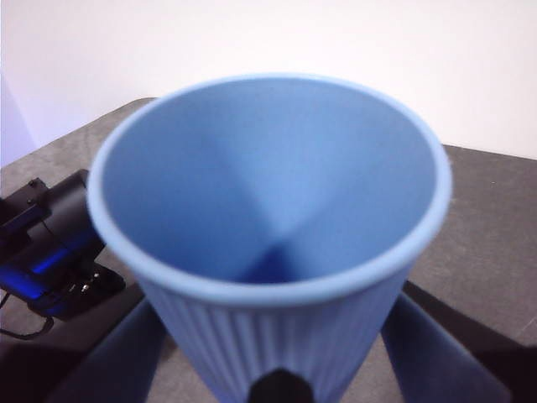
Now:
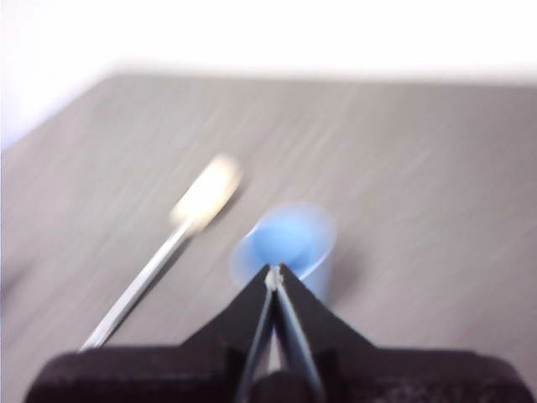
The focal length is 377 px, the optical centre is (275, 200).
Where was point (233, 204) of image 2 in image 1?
hidden
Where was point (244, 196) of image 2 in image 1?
hidden
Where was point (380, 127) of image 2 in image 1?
hidden
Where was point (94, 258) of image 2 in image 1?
hidden
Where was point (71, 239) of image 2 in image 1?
hidden
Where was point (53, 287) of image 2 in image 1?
hidden
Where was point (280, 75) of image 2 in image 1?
hidden
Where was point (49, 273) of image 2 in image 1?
hidden
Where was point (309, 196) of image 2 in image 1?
hidden
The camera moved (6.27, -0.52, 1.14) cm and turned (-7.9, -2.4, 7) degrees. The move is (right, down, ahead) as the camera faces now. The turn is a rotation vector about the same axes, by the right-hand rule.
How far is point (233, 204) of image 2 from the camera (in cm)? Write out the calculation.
In image 1: hidden, so can't triangulate
Depth ≈ 55.7 cm
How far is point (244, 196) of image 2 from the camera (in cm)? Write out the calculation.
In image 1: hidden, so can't triangulate
Depth ≈ 56.7 cm
